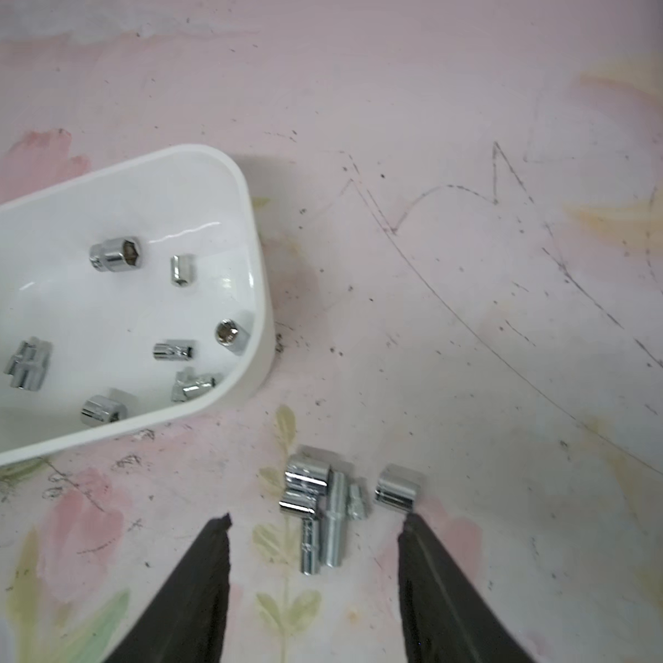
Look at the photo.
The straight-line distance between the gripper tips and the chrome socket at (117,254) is 26cm.
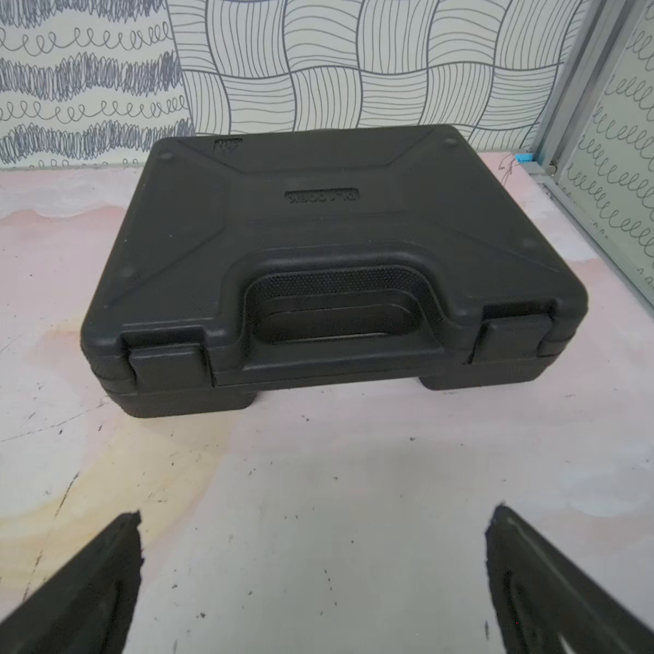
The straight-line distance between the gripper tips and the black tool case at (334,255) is 12cm.
